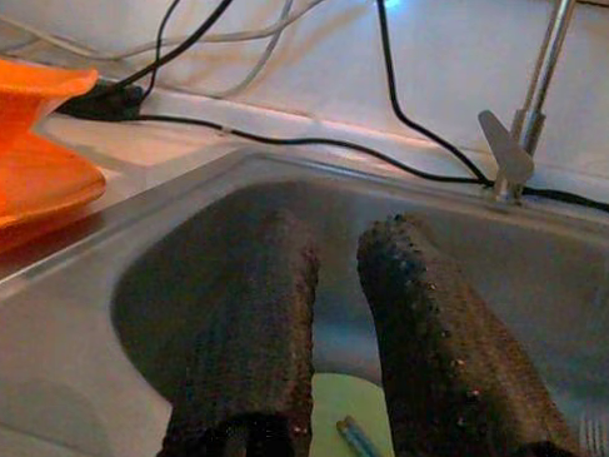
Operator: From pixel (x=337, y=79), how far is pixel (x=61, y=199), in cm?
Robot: Measured point to point, pixel (x=337, y=79) and pixel (x=61, y=199) are 36.1 centimeters apart.
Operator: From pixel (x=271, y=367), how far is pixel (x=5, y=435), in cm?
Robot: Measured point to point, pixel (x=271, y=367) and pixel (x=5, y=435) are 9.9 centimeters apart.
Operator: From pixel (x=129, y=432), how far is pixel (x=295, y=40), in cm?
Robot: Measured point to point, pixel (x=129, y=432) and pixel (x=295, y=40) are 46.2 centimeters apart.
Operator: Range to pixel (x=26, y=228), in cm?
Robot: From the viewpoint of this photo, pixel (x=26, y=228) is 23.0 centimeters away.
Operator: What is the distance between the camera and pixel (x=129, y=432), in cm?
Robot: The camera is separated from pixel (x=129, y=432) by 13.3 centimeters.
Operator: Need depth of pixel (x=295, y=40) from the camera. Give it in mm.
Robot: From where the picture was taken, pixel (x=295, y=40) is about 518 millimeters away.
